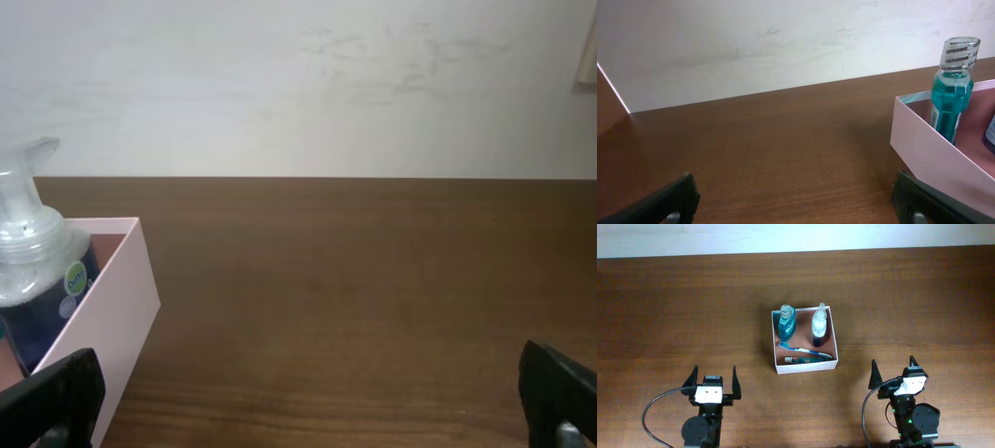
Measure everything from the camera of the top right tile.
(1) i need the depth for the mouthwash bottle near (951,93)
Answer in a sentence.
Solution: The camera is separated from the mouthwash bottle near (951,93) by 0.235 meters.
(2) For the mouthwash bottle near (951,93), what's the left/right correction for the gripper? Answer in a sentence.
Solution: The side offset from the fingertips to the mouthwash bottle near (951,93) works out to 0.183 meters right.
